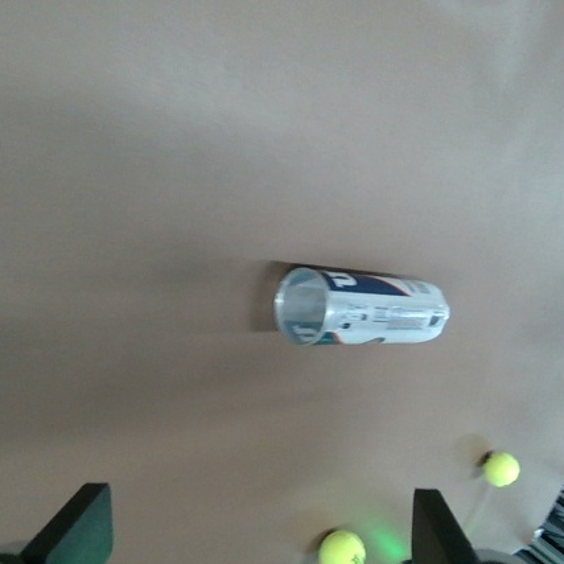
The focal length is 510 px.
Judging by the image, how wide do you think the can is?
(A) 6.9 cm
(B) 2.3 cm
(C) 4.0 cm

A

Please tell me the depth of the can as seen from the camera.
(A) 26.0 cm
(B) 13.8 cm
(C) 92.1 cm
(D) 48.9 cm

D

